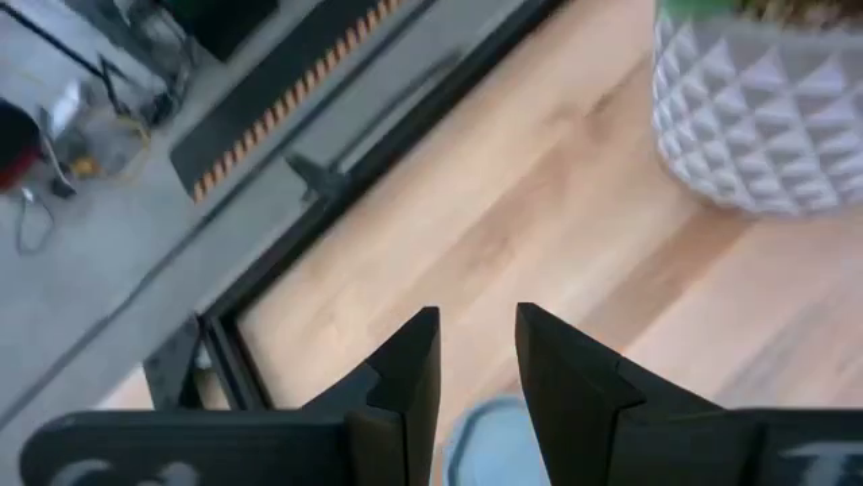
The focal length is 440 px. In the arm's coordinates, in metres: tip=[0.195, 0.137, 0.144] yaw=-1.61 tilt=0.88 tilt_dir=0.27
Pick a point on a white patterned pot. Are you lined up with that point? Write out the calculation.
White patterned pot: at (759, 83)
Spot straight below the gripper: (557, 405)
Offset right in the picture ≈ 0.103 m
Offset up in the picture ≈ 0.099 m
Picture right, in the arm's axes = (cos(yaw), sin(yaw)) = (cos(-1.61), sin(-1.61)) = (-0.039, -0.999)
Picture up, in the arm's axes = (-sin(yaw), cos(yaw)) = (0.999, -0.039)
Move = offset right · picture right + offset up · picture up = 0.103 · (-0.039, -0.999) + 0.099 · (0.999, -0.039) = (0.095, -0.107) m
New position = tip + move = (0.195, 0.137) + (0.095, -0.107) = (0.290, 0.030) m
Length of the move = √(0.095² + (-0.107)²) = 0.143 m
Lined up (within 0.02 m)? 0.143 ≥ 0.02, so no
